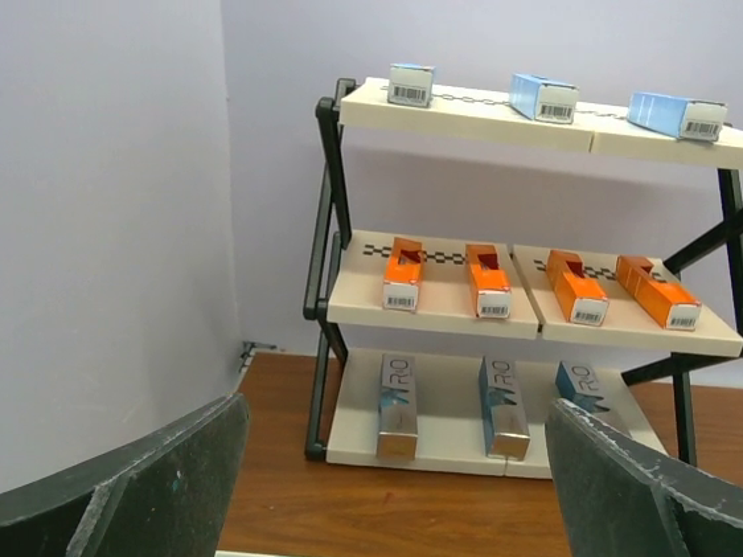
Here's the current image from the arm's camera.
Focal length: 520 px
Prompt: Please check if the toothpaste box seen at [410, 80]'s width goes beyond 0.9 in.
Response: yep

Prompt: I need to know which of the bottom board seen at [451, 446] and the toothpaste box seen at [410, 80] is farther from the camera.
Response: the bottom board

